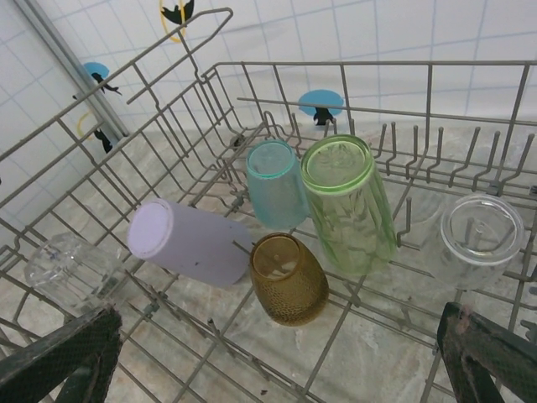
If the image were rotated 180 degrees, which side of the lavender cup at [189, 243] would the teal cup at [275, 180] be on, left or right?
Options: left | right
Answer: left
In the camera image, which way should you move to go from the amber cup at [289, 277] toward the lavender cup at [189, 243], right or left?
Options: right | left
Answer: left
Which side of the photo, bottom or top, should a crop start from so that the amber cup at [289, 277] disappears before the teal cup at [275, 180]?
Options: bottom | top
Answer: bottom
